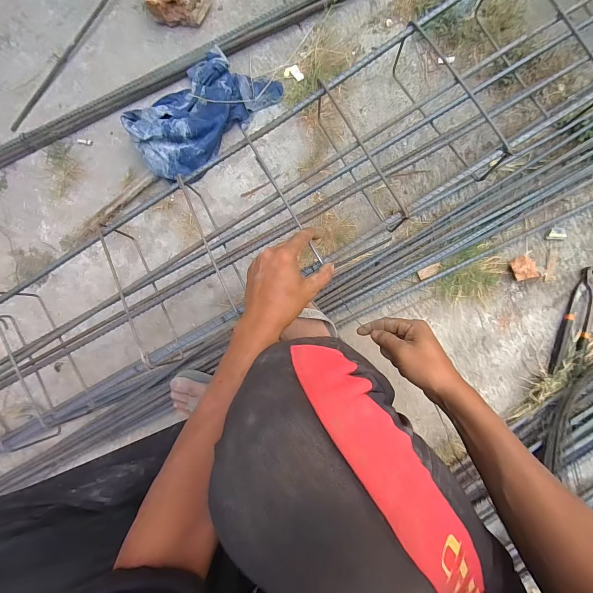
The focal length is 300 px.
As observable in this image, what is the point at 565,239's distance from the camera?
0.599 meters

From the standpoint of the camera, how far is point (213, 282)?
0.657 metres

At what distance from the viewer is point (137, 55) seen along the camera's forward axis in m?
0.696

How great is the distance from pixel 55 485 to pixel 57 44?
0.936 meters

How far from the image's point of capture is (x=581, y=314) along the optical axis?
585 millimetres

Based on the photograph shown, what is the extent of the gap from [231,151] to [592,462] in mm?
856

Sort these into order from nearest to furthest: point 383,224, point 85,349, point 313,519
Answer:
1. point 313,519
2. point 383,224
3. point 85,349

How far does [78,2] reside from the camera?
0.724 metres

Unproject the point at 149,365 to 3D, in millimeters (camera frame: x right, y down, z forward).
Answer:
(-218, 103, 440)

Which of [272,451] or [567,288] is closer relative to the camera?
[272,451]

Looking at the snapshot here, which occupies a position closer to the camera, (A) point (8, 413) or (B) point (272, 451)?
(B) point (272, 451)

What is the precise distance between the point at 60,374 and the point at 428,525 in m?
0.806

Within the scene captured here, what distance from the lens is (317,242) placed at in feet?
2.052

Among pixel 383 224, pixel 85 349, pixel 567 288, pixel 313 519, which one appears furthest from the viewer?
pixel 85 349

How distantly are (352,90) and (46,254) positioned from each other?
0.793 metres

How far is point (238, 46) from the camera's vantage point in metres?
0.665

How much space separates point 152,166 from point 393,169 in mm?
500

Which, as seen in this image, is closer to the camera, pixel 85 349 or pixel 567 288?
pixel 567 288

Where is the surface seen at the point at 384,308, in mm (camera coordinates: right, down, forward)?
(186, 24, 625)

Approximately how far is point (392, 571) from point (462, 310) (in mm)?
563

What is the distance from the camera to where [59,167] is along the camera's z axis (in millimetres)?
692

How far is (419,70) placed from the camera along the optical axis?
64.8cm

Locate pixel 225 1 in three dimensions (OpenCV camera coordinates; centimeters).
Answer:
(-16.4, -68.3, 68.8)
